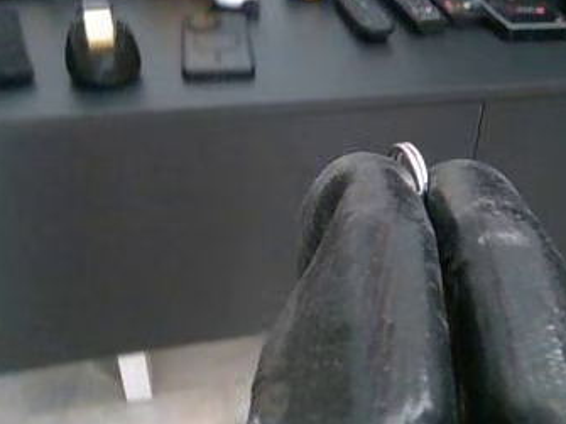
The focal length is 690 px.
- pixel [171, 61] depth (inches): 29.2
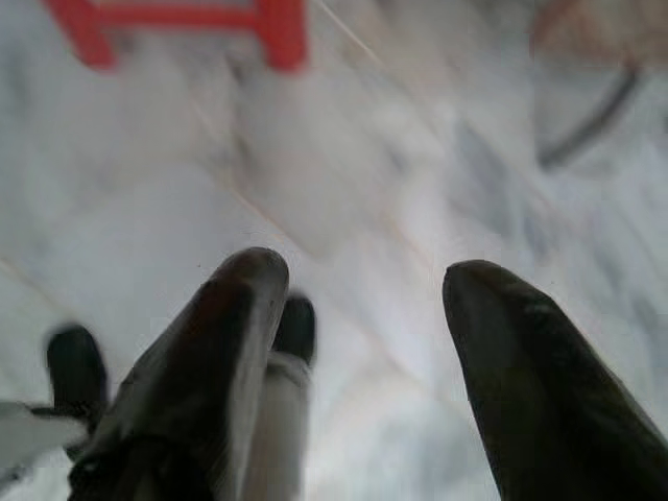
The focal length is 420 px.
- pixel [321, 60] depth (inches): 26.6
